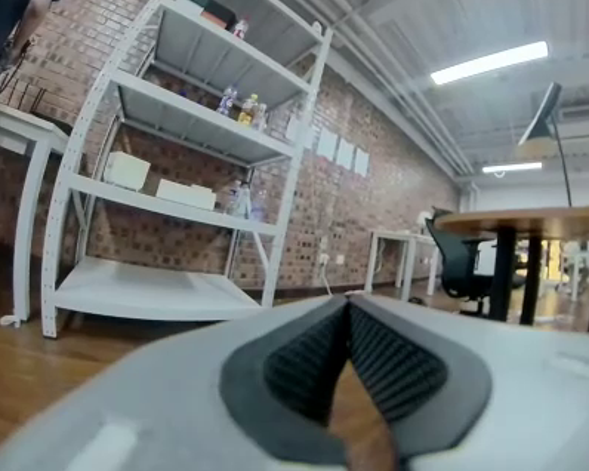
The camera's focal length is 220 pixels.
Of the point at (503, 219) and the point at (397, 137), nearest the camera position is the point at (503, 219).
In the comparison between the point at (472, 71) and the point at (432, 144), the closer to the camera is the point at (472, 71).
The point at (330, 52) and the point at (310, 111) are 4.5 feet apart.
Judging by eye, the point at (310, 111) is 3.5 feet from the camera.
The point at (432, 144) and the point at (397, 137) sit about 4.0 feet from each other.
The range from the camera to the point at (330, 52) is 5.7 feet.
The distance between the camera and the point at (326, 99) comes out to 5.9 feet.
